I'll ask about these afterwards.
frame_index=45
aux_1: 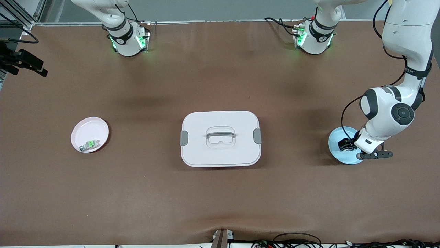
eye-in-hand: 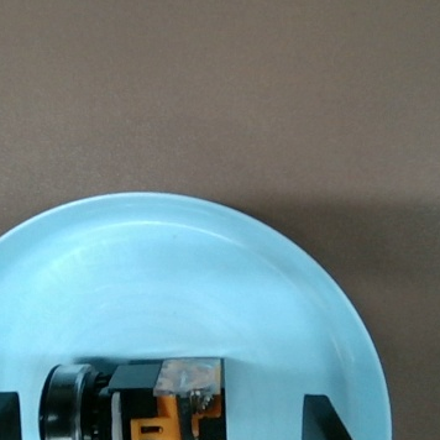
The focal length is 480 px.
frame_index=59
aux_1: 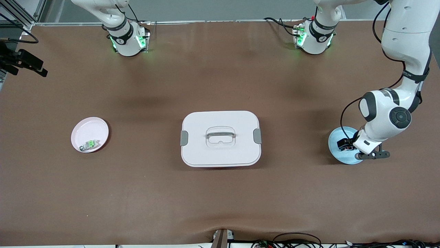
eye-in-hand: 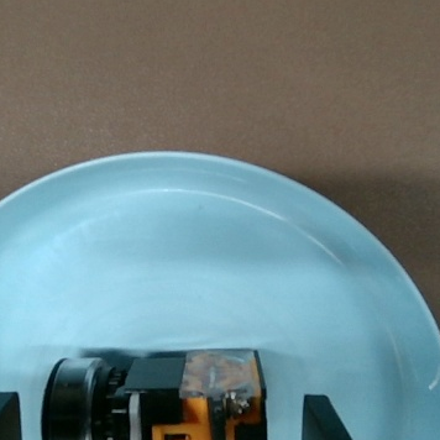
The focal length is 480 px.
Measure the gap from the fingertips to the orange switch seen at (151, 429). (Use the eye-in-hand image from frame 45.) About 0.5 cm from the orange switch seen at (151, 429).
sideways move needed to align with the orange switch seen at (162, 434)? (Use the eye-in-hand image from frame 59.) Probably 0.2 cm right.
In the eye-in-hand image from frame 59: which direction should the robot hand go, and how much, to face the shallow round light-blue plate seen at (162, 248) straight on Slide 0.1 cm right and 6.0 cm up.
